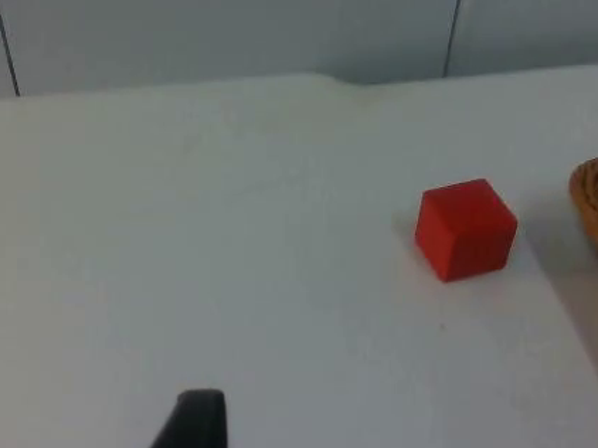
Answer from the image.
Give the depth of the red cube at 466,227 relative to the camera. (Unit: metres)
0.596 metres
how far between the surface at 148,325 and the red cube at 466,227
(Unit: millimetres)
225 millimetres
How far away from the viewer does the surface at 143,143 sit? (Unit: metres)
0.717 metres
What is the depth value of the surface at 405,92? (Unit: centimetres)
78.6 centimetres
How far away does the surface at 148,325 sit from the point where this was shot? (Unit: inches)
22.9 inches
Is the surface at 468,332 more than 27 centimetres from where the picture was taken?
yes
